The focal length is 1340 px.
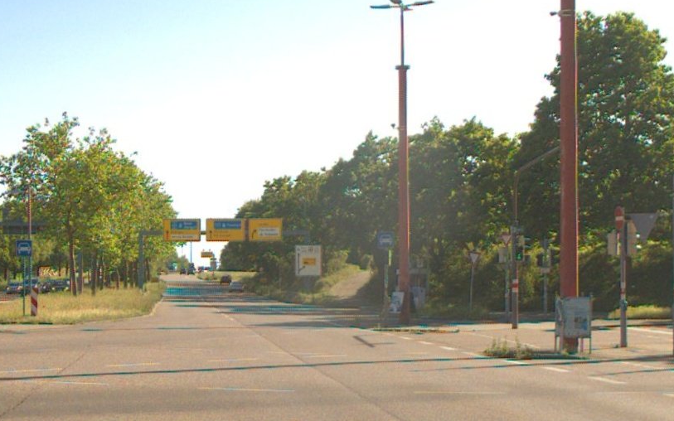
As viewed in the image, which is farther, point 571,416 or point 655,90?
point 655,90

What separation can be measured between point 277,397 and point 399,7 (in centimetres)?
3929

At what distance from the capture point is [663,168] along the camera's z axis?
2561 inches

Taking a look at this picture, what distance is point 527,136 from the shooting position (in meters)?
72.0

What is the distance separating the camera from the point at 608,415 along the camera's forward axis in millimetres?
16666

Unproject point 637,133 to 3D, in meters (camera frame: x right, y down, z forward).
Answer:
(14.34, -3.52, 67.08)

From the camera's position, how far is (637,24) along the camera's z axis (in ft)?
228

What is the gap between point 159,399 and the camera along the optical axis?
17.8 metres

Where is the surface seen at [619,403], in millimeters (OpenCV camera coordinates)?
(3759, 2470, 18428)

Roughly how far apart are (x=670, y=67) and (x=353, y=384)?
54.0 m

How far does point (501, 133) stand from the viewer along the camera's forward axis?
75315mm

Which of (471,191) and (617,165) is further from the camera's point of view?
(471,191)

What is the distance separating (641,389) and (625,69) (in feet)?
159

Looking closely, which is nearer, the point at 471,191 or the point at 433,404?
the point at 433,404

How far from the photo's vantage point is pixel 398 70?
56129 mm

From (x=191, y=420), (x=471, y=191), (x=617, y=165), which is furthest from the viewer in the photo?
(x=471, y=191)

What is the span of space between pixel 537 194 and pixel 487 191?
27.0 feet

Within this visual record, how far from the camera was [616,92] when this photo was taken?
68.0 meters

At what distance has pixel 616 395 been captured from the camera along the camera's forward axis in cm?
1955

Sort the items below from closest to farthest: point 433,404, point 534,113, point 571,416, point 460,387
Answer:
1. point 571,416
2. point 433,404
3. point 460,387
4. point 534,113

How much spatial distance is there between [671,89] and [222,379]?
168 feet

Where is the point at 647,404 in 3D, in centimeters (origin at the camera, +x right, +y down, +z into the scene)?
(413, 247, 1842)

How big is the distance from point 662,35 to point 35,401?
55.7 metres
